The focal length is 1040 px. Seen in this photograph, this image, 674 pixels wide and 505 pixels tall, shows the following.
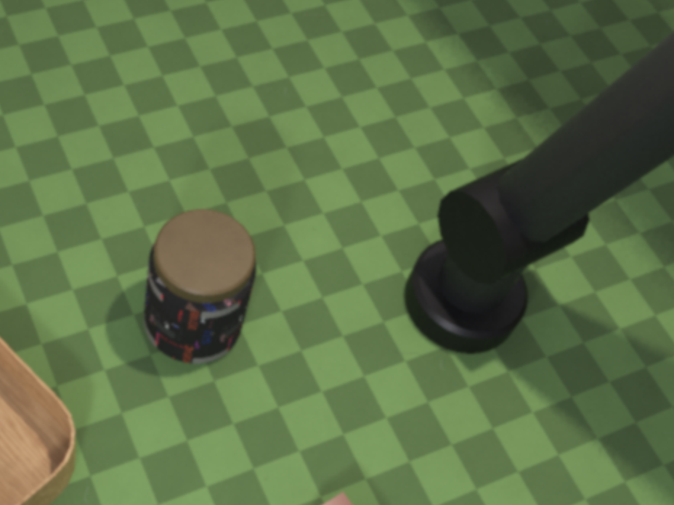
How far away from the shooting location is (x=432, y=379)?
2.755ft

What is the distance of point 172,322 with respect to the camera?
29.56 inches

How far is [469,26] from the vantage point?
1064 millimetres

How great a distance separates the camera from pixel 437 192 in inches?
37.11

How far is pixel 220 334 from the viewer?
2.517 feet

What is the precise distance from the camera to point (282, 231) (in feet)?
2.909

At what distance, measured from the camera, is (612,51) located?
1.084 metres

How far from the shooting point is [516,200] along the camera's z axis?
717 millimetres

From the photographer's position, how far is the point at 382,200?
925 millimetres
